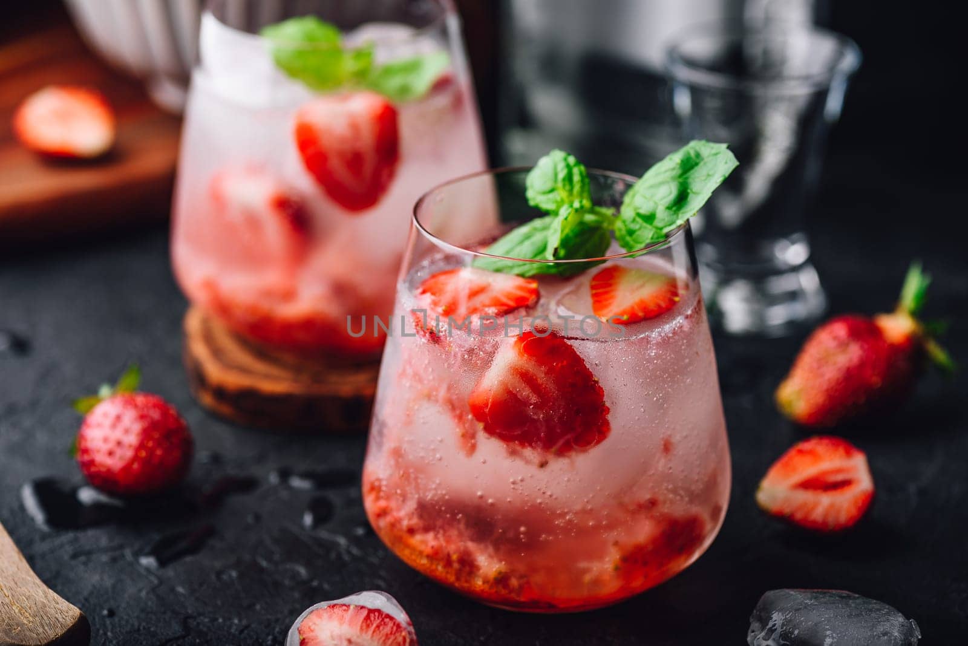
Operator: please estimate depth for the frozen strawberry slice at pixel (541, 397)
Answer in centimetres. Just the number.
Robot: 35.9
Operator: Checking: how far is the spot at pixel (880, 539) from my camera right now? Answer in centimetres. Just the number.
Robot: 42.5
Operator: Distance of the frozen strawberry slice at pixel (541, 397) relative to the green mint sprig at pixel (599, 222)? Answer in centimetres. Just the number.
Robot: 4.7
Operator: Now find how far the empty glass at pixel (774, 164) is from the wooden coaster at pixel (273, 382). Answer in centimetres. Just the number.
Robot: 17.9
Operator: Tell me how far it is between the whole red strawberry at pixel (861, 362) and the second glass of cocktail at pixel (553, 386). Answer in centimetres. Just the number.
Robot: 14.0
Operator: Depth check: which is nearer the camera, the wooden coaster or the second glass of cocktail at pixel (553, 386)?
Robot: second glass of cocktail
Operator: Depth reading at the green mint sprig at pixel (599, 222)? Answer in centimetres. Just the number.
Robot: 38.1
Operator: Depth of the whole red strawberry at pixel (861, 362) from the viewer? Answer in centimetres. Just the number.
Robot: 46.5
